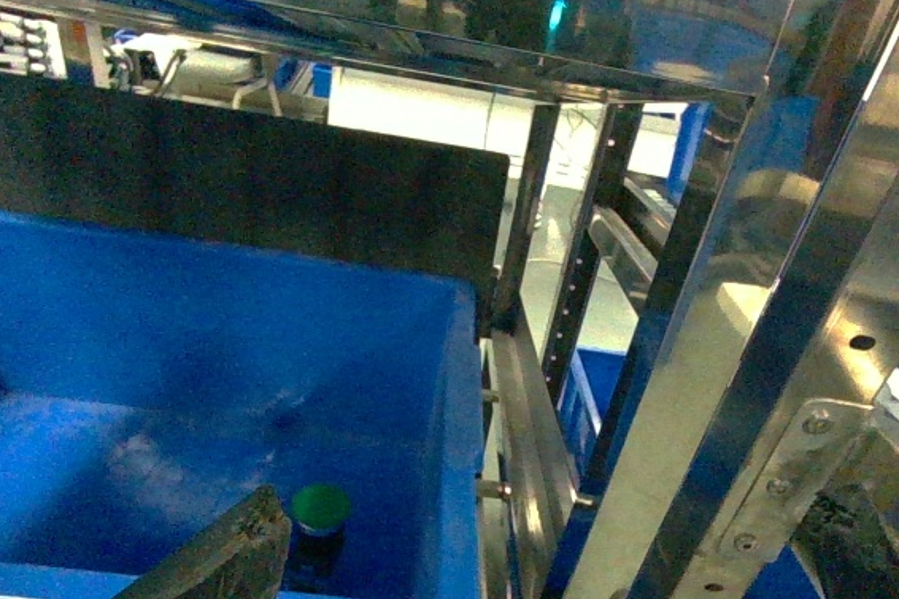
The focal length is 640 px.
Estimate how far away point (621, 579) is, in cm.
35.4
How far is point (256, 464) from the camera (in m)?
0.544
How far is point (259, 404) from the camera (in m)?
0.580
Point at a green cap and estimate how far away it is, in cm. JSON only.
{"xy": [323, 506], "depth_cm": 41.2}
